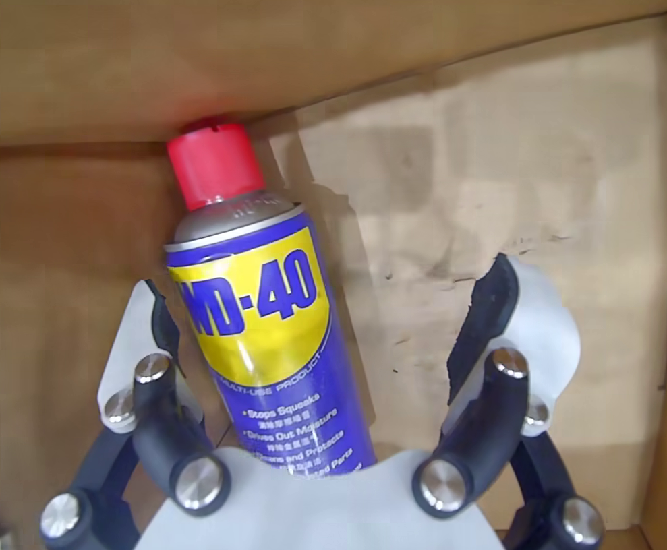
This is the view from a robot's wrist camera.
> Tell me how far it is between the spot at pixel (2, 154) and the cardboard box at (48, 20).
Best guess: 7.0 cm.
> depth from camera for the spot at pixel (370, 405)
Looks like 20.2 cm.
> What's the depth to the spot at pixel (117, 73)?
It's roughly 6.2 cm from the lens.
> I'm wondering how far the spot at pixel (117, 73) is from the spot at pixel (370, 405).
Best guess: 19.7 cm.
